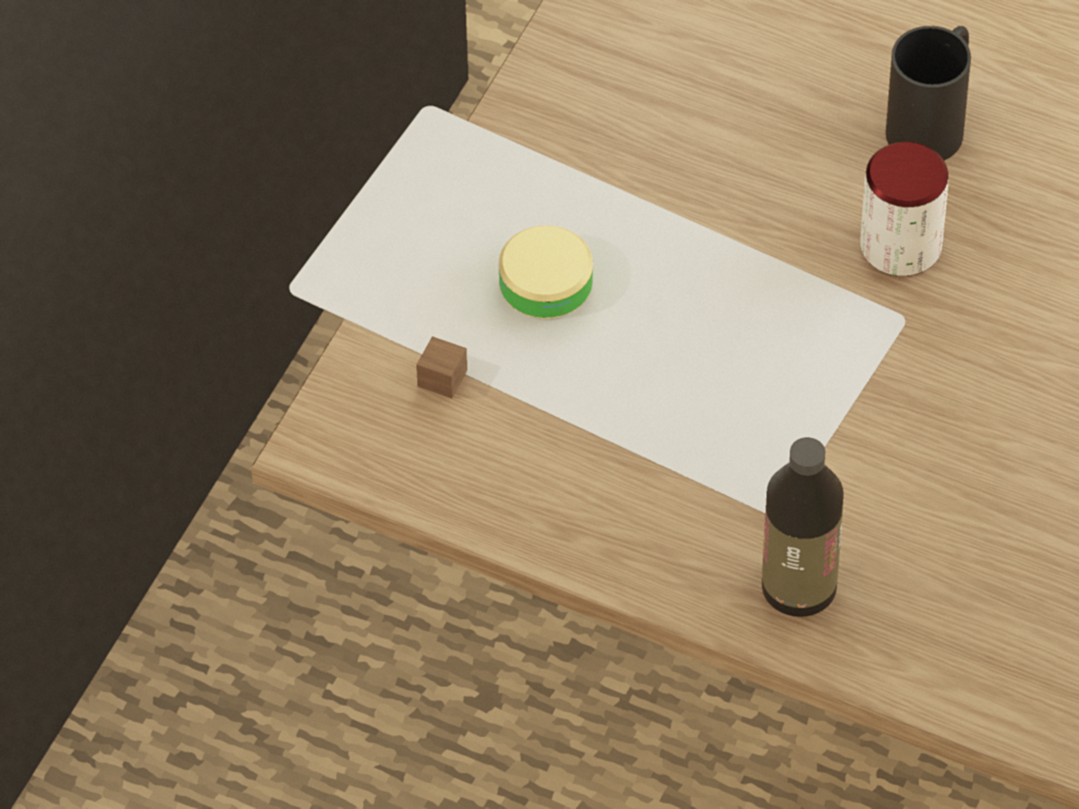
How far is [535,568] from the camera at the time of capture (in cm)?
412.3

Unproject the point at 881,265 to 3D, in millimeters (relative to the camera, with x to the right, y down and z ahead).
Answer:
(309, -125, 4293)

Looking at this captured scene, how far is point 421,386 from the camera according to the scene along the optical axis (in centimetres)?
423.3

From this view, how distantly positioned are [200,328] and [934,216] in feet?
3.470

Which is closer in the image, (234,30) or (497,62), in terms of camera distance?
(234,30)

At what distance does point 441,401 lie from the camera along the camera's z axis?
422.7 cm

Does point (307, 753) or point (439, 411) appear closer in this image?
point (439, 411)

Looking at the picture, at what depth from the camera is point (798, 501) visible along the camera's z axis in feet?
13.010

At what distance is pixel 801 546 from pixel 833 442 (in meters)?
0.217

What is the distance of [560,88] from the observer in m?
4.432

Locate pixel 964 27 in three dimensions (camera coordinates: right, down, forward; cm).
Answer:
(38.9, -34.5, 435.0)

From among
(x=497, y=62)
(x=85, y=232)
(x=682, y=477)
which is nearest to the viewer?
(x=682, y=477)

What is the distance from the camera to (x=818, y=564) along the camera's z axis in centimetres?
402.9

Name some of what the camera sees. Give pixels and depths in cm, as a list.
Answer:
- mug (929, 88): 428.5 cm
- bottle (802, 532): 398.5 cm

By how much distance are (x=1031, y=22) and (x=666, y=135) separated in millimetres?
370

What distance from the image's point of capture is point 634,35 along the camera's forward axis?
4.468m

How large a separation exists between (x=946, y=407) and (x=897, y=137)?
11.38 inches

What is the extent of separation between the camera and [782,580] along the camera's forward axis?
4.052m
